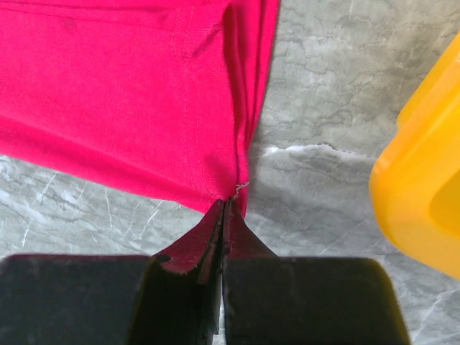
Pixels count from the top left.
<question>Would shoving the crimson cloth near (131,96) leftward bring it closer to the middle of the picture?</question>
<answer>no</answer>
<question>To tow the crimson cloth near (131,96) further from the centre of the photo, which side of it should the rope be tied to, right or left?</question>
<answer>left</answer>
